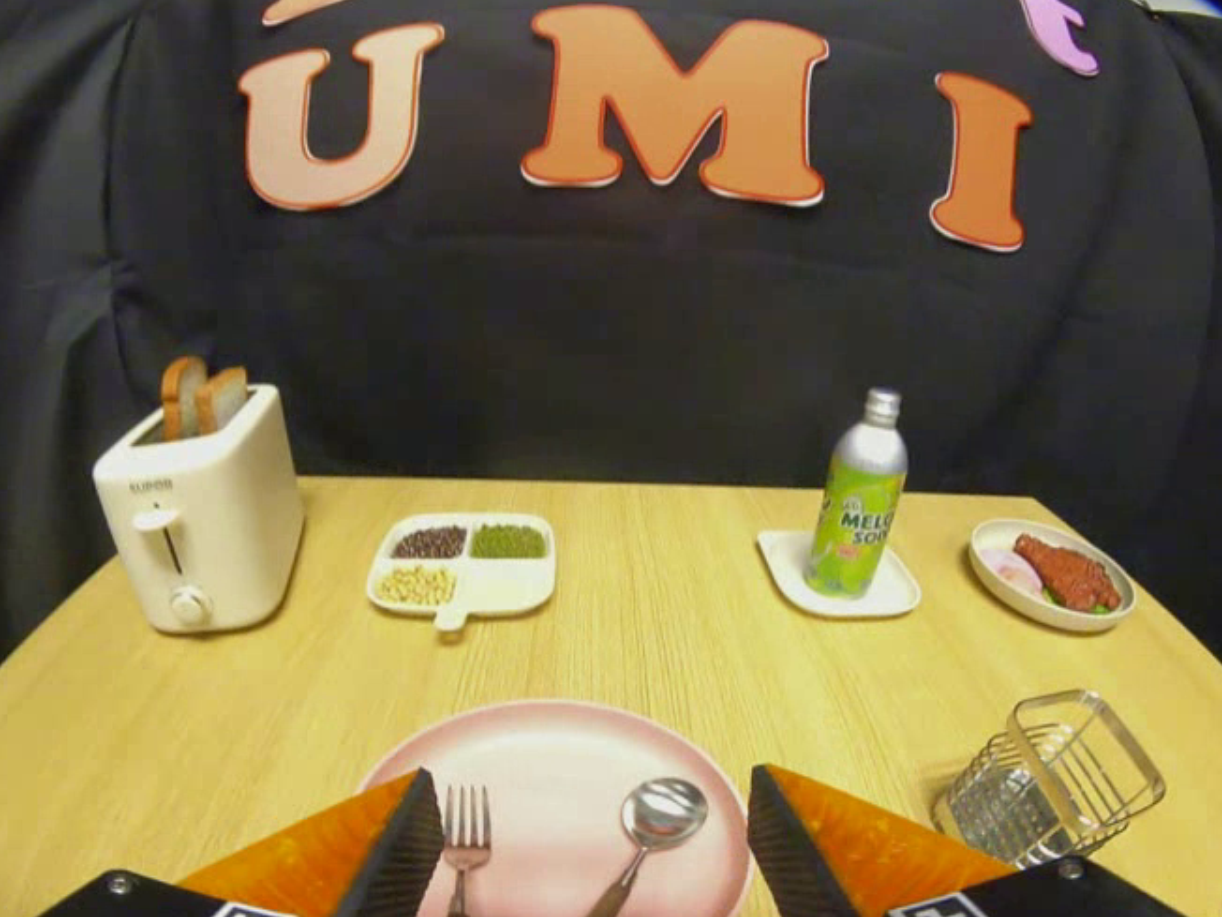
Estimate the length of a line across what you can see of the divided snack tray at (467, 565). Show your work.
True span ≈ 15.5 cm
Edge pixels: (370, 571), (555, 571)
Apparent span = 555 − 370 = 185 px
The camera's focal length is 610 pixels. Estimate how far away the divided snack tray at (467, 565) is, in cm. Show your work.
Distance from the camera = focal length × true span ÷ apparent span = 610 × 15.5 ÷ 185 = 51.1 cm
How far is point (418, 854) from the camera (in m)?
0.120
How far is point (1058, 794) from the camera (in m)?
0.181
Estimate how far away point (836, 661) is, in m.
0.413
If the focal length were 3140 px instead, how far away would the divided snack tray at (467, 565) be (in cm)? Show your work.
Distance from the camera = focal length × true span ÷ apparent span = 3140 × 15.5 ÷ 185 = 263.1 cm
